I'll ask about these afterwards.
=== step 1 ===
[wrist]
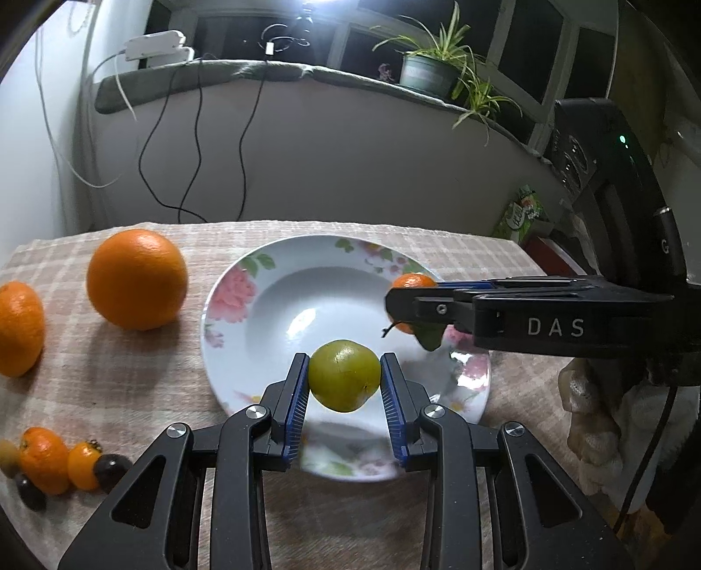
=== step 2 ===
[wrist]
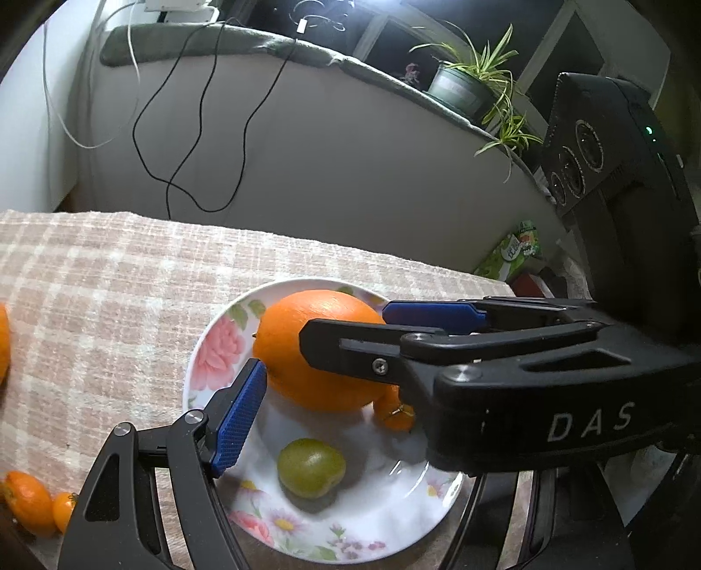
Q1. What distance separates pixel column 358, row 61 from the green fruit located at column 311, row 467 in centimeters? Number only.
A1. 54

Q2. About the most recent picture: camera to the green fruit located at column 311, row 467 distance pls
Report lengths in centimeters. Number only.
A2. 11

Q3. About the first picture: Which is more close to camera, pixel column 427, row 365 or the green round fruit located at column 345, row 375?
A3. green round fruit located at column 345, row 375

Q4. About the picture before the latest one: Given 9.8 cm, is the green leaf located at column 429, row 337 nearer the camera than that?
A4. no

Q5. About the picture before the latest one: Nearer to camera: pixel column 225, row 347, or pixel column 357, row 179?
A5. pixel column 225, row 347

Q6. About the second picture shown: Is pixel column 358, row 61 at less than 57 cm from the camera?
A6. yes

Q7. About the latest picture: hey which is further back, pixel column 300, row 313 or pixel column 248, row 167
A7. pixel column 248, row 167

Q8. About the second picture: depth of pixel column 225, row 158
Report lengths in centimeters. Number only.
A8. 41

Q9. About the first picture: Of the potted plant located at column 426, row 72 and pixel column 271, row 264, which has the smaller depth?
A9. pixel column 271, row 264

